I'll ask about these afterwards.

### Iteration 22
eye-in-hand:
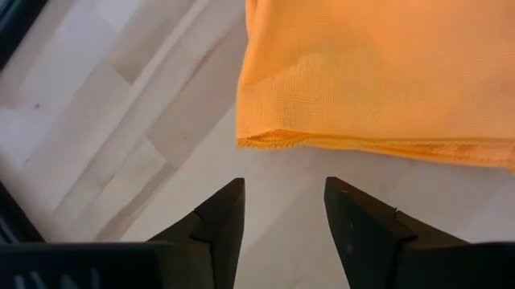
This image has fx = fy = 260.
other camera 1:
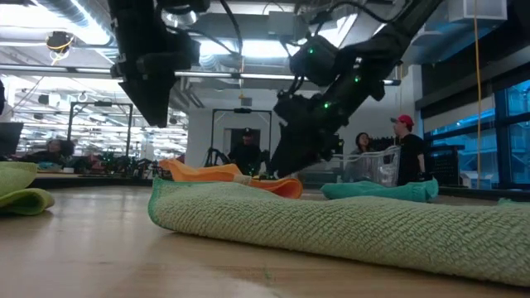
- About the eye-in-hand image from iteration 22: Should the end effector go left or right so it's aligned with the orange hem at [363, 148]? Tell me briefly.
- My answer: right.

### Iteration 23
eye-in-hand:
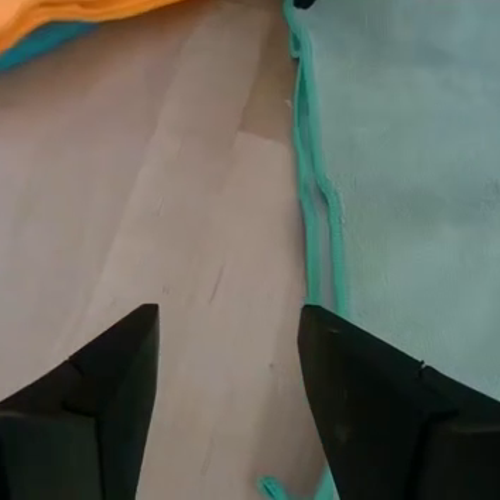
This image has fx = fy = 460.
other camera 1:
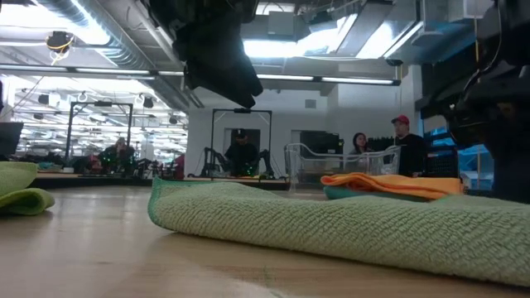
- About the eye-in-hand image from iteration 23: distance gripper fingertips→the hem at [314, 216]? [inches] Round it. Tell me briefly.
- Looks like 6 inches.
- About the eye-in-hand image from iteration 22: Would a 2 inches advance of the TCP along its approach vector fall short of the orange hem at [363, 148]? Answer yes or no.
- yes
